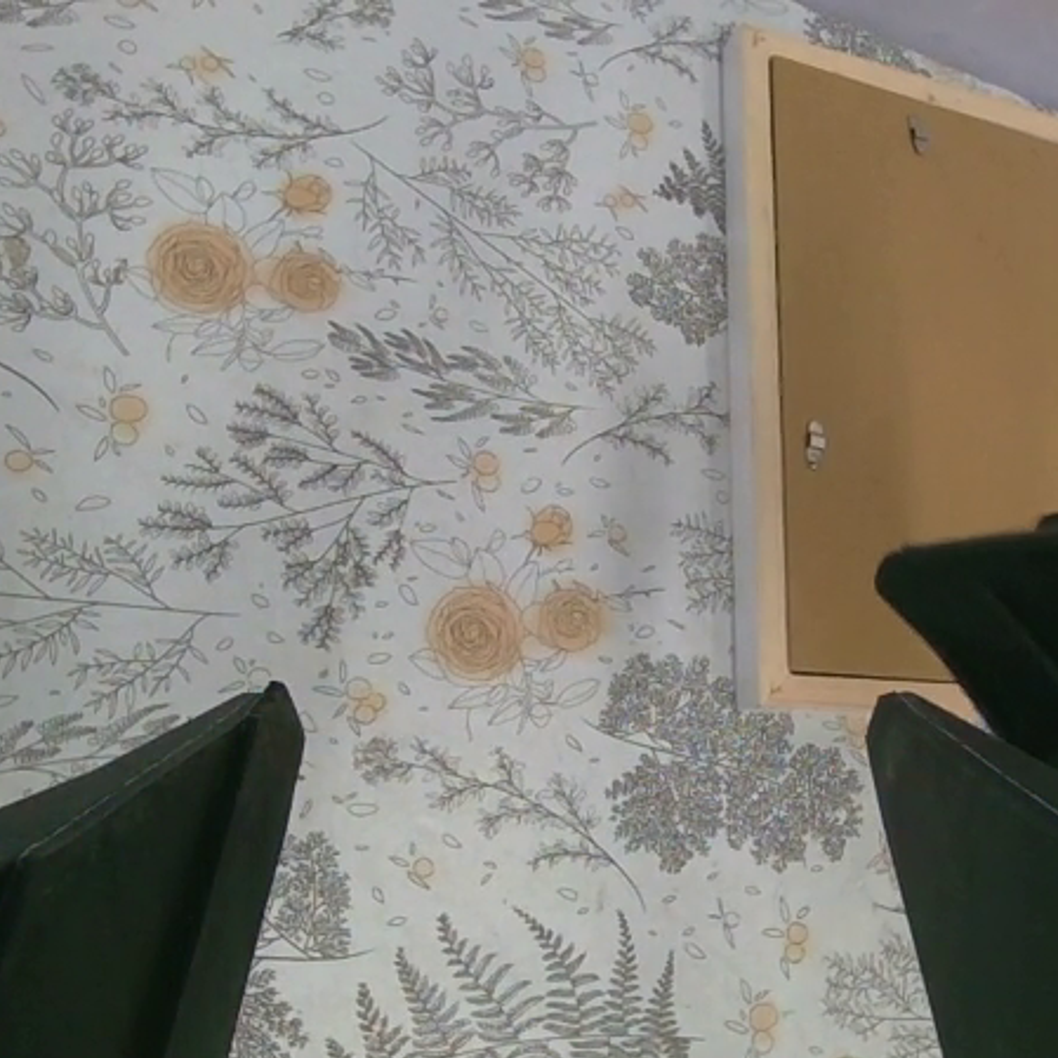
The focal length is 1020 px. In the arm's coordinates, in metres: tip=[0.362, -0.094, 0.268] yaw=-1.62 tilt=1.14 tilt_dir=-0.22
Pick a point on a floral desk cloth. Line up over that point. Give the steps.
Floral desk cloth: at (156, 319)
Where the gripper would land: (354, 775)
Offset right in the picture ≈ -0.086 m
Offset up in the picture ≈ 0.172 m
Picture right, in the arm's axes = (cos(yaw), sin(yaw)) = (cos(-1.62), sin(-1.62)) = (-0.049, -0.999)
Picture up, in the arm's axes = (-sin(yaw), cos(yaw)) = (0.999, -0.049)
Move = offset right * picture right + offset up * picture up = -0.086 * (-0.049, -0.999) + 0.172 * (0.999, -0.049) = (0.176, 0.077) m
New position = tip + move = (0.362, -0.094) + (0.176, 0.077) = (0.538, -0.017) m
Distance to move = sqrt(0.176^2 + 0.077^2) = 0.192 m
Lined up before moving (within 0.02 m)? 0.192 >= 0.02, so no
